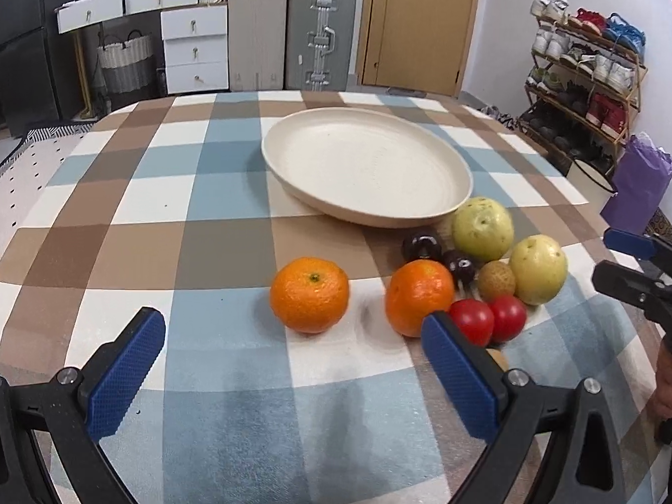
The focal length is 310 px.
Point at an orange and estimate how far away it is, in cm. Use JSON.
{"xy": [310, 291], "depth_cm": 14.4}
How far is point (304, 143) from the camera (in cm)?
31.4
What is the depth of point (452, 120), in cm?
43.5
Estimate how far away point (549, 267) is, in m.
0.14
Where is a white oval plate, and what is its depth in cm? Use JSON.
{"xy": [371, 169], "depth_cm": 28.7}
